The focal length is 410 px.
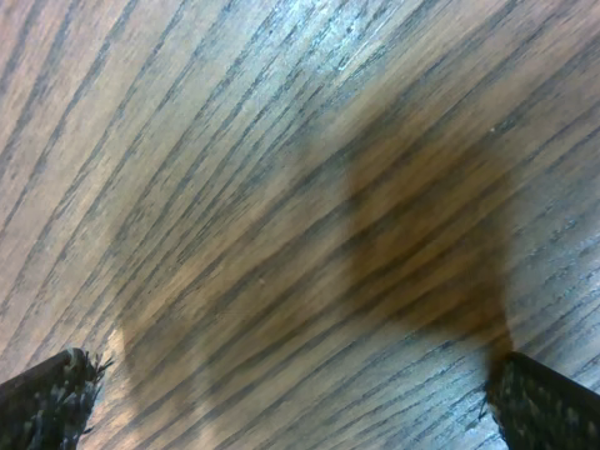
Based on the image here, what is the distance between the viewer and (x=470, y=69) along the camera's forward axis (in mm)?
81

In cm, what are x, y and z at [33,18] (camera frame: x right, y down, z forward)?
(-6.3, -4.9, 9.5)

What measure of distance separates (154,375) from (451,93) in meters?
0.107

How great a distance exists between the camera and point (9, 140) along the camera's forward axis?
0.105 meters

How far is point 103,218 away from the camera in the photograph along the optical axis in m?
0.106

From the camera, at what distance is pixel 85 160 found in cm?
10.2

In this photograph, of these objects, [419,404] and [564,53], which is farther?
[419,404]

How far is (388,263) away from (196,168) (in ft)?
0.167

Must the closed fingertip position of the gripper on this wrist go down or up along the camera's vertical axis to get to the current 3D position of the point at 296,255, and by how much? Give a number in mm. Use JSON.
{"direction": "up", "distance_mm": 27}

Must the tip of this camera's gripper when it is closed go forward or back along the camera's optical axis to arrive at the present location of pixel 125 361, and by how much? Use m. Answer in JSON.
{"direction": "forward", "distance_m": 0.022}

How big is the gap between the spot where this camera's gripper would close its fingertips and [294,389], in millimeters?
17

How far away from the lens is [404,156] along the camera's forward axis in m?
0.088

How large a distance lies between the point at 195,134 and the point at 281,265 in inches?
1.48

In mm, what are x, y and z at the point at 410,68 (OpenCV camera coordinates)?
(23, -32, 83)

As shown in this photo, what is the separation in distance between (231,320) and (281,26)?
0.236ft

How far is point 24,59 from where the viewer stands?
0.322 feet

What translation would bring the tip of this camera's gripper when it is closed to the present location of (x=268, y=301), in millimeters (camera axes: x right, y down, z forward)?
(-8, -15, 9)

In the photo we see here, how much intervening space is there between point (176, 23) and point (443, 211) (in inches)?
2.86

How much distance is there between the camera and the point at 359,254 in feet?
0.315

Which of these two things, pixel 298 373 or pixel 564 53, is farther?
pixel 298 373

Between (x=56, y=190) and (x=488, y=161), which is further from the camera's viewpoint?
(x=56, y=190)

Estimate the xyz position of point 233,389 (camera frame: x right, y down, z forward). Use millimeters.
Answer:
(-19, 46, 113)

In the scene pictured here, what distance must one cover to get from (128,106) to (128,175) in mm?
17

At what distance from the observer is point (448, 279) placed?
94 millimetres

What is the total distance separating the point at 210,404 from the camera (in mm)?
116
